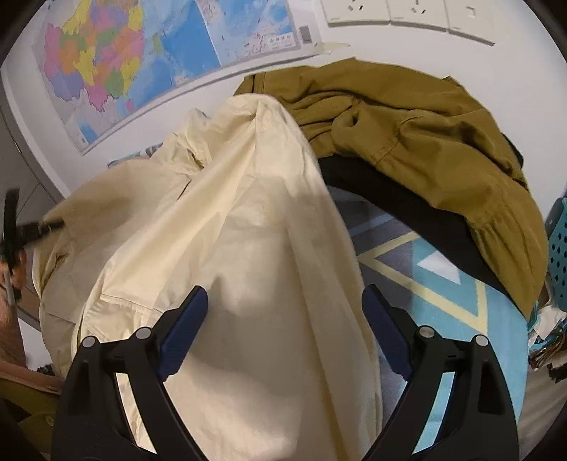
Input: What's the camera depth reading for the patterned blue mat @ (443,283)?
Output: Somewhere near 148 mm.
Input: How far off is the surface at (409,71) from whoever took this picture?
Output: Estimated at 178 mm.
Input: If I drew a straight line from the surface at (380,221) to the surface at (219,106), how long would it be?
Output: Roughly 330 mm in a straight line.
